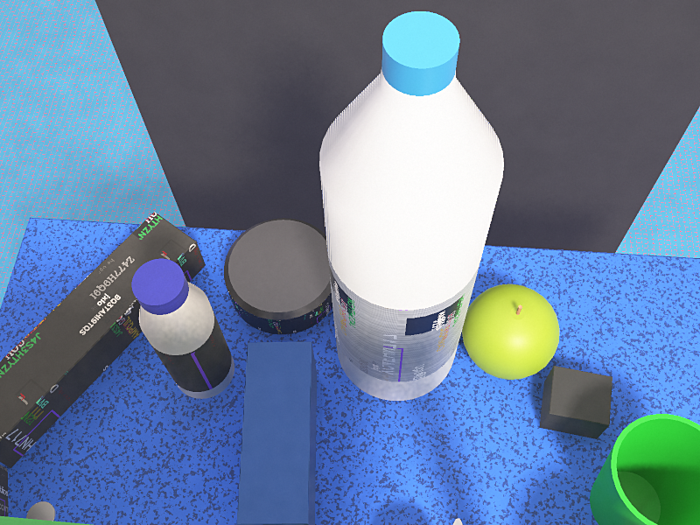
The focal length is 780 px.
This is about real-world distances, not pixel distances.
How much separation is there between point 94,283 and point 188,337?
0.129m

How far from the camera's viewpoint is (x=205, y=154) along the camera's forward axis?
98.3cm

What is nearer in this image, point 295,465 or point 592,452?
point 295,465

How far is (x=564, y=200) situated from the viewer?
1009 millimetres

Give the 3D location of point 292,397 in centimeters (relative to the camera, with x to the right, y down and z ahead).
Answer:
(-3.6, 8.6, 49.5)

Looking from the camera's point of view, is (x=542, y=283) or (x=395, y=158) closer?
(x=395, y=158)

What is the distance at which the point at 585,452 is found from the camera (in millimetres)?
536

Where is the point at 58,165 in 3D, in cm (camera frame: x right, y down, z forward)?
(-56.4, -18.7, 150.5)

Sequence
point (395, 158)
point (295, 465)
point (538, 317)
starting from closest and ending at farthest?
1. point (395, 158)
2. point (295, 465)
3. point (538, 317)

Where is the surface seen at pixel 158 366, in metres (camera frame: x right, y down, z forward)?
(-0.141, 0.076, 0.572)

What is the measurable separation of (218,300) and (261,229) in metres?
0.065

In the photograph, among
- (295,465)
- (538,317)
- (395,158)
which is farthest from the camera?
(538,317)

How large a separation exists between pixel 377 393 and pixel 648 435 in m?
0.179

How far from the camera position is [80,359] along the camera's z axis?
53.5cm

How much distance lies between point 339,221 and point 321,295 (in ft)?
0.631

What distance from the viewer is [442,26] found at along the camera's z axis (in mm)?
306

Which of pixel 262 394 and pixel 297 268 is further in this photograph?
pixel 297 268

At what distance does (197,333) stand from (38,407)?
0.138 metres

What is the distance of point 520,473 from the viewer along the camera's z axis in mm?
530

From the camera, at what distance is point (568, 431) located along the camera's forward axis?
53.9cm

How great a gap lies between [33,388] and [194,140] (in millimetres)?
494

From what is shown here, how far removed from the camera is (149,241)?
57.7 cm

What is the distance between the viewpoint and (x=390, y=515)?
1.702 ft
